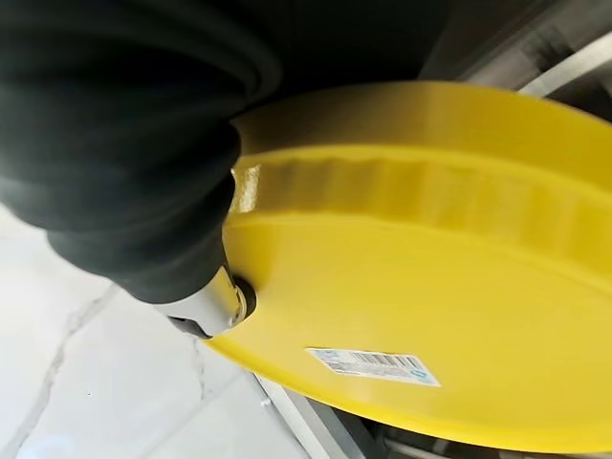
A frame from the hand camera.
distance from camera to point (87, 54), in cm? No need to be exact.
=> approx. 4 centimeters
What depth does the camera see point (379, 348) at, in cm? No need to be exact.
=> approx. 15 centimeters
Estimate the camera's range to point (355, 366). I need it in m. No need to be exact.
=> approx. 0.18 meters
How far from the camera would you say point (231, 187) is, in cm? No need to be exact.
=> approx. 7 centimeters
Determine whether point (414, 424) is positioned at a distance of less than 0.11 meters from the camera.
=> no
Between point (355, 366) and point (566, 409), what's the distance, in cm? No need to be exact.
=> approx. 10 centimeters
